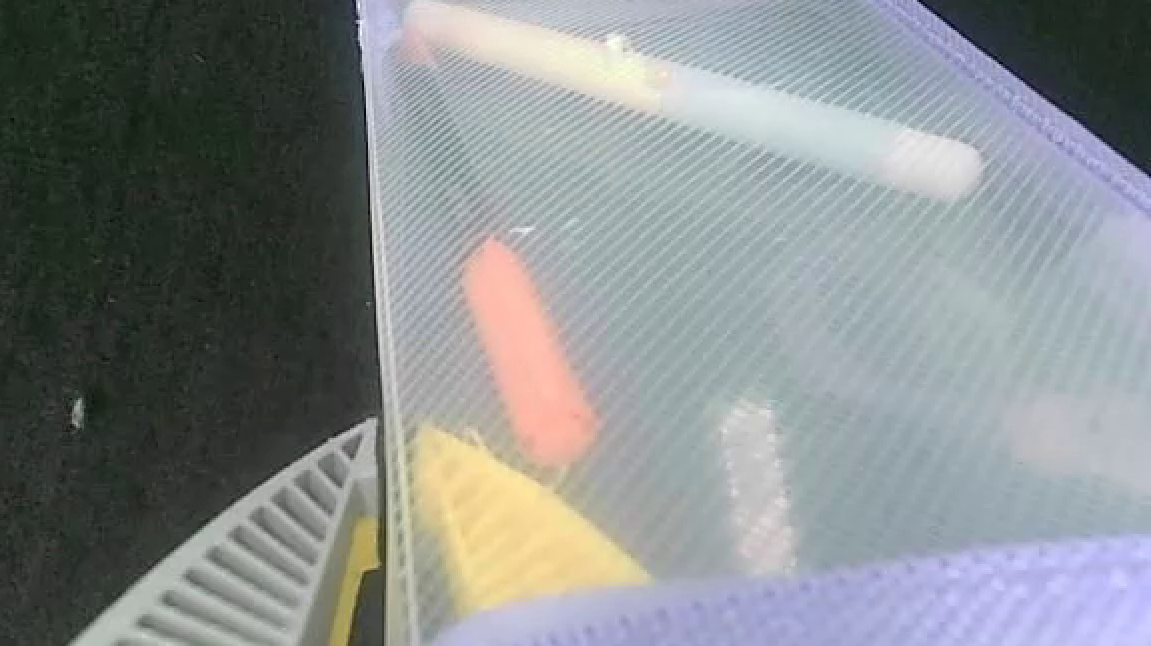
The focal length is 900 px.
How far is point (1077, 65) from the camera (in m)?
0.328
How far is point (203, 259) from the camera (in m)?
0.310
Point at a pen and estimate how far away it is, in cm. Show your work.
Position in the image: (691, 99)
Endpoints: (406, 8), (977, 180)
Size in the image = sqrt((977 - 406)^2 + (180 - 8)^2) = 596 px
Actual size: about 14.9 cm
Depth = focal length * actual size / size in the image = 900 * 14.9 / 596 = 22.5 cm
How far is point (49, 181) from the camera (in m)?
0.307
